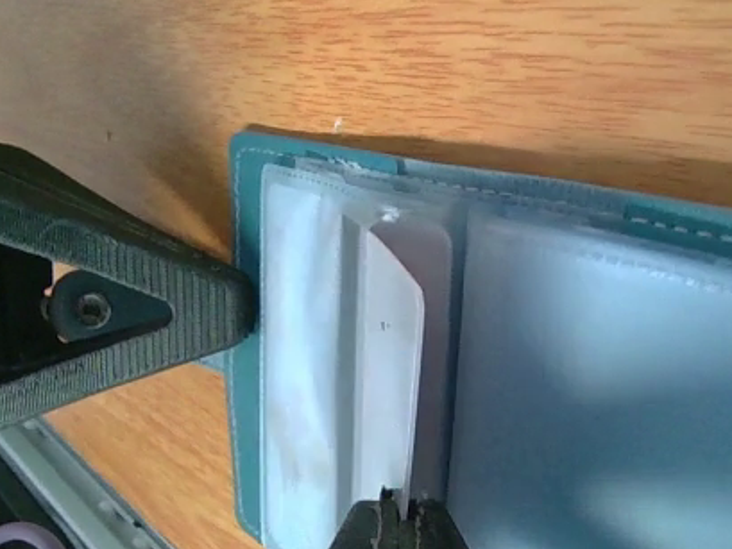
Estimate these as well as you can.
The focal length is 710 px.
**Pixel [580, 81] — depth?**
4.0 in

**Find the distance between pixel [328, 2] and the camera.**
5.4 in

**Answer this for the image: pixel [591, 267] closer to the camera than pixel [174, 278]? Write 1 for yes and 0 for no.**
1

